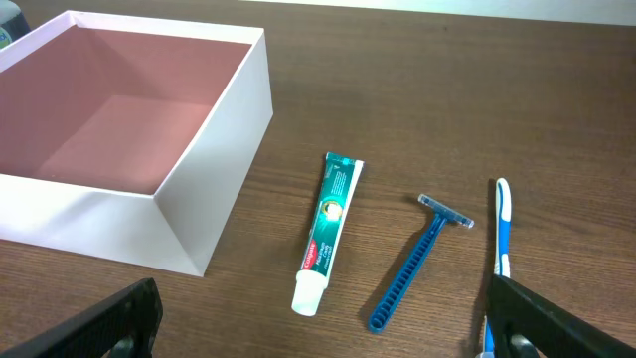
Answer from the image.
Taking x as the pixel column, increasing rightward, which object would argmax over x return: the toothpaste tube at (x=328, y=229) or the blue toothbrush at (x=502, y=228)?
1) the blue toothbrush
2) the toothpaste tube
1
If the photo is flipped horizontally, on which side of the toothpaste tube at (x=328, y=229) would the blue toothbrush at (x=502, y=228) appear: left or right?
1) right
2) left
2
